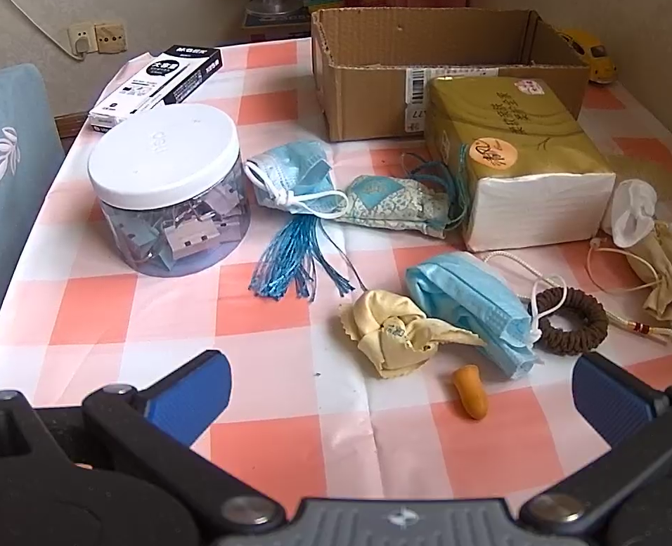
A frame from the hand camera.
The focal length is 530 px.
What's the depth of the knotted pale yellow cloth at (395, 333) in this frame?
about 25.9 cm
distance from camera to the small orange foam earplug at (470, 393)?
about 24.8 cm
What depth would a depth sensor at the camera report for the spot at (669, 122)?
about 43.2 cm
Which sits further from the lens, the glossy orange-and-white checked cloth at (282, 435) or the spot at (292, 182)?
the spot at (292, 182)
